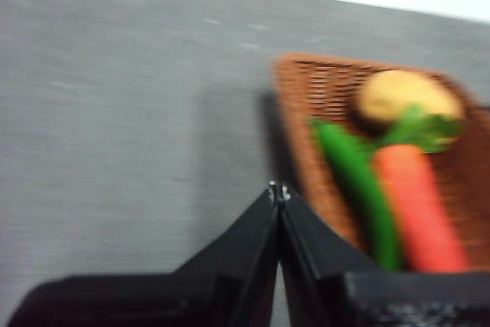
**how far do I still have to push forward to be even with the yellow-brown potato
A) 31.9 cm
B) 21.9 cm**
B

**In the end effector's frame, what is the left/right and up/down move toward the carrot seen at (432, 245)?
A) 9.7 cm right, 9.4 cm down
B) 9.7 cm left, 9.4 cm up
C) 9.7 cm right, 9.4 cm up
D) 9.7 cm left, 9.4 cm down**
A

**What's the approach-axis offset to the green pepper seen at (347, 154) from the fingertips?
A) 23.0 cm
B) 15.6 cm**
B

**What is the projected distance from the fingertips to the carrot seen at (432, 245) along the approach direction?
A) 5.2 cm
B) 1.6 cm
C) 2.9 cm
D) 9.4 cm**
D

**side-to-side offset of the green pepper from fingertips
A) 5.2 cm right
B) 5.2 cm left**
A

